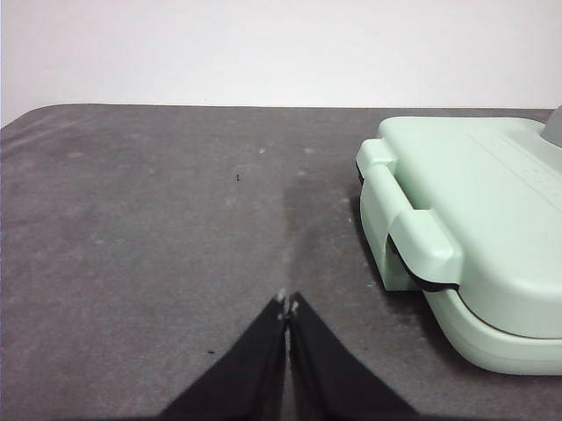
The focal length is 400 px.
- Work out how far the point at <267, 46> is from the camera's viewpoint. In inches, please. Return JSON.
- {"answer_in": 25.7}
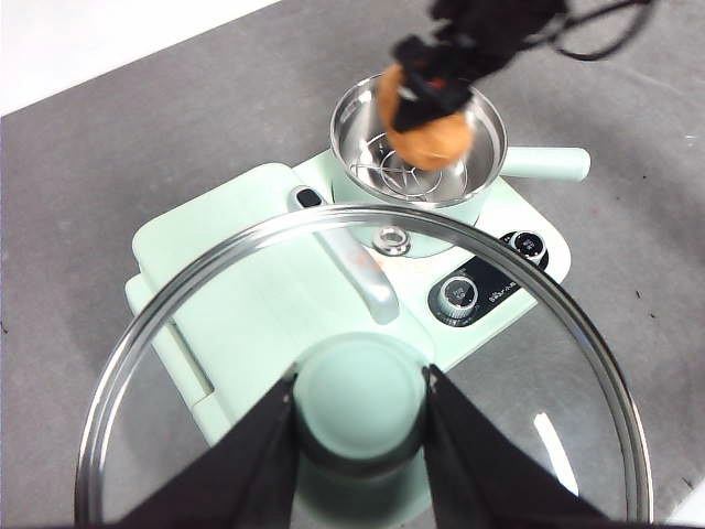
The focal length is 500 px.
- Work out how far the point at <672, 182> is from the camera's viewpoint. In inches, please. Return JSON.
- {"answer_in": 24.1}
